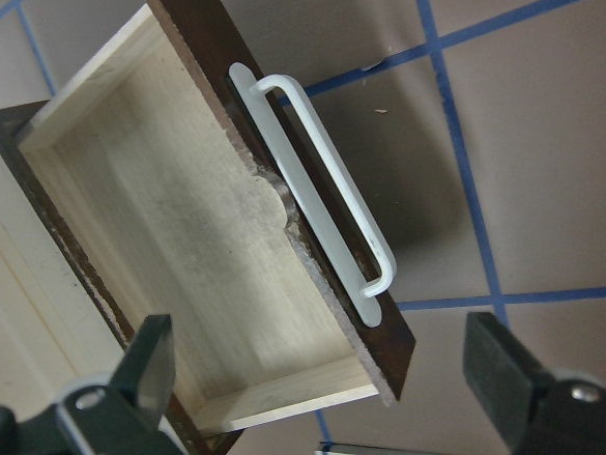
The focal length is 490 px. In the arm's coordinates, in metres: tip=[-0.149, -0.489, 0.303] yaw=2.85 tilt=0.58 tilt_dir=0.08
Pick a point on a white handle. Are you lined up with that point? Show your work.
White handle: at (252, 91)
Spot straight below the gripper: (500, 122)
Gap right in the picture: about -0.134 m
Gap up in the picture: about 0.040 m
Picture right, in the arm's axes = (cos(yaw), sin(yaw)) = (cos(2.85), sin(2.85)) = (-0.958, 0.287)
Picture up, in the arm's axes = (-sin(yaw), cos(yaw)) = (-0.287, -0.958)
Move = gap right * picture right + gap up * picture up = -0.134 * (-0.958, 0.287) + 0.040 * (-0.287, -0.958) = (0.117, -0.077) m
New position = tip + move = (-0.149, -0.489) + (0.117, -0.077) = (-0.032, -0.566) m
Distance to move = sqrt(0.117^2 + (-0.077)^2) = 0.140 m
Lined up (within 0.02 m)? 0.140 >= 0.02, so no
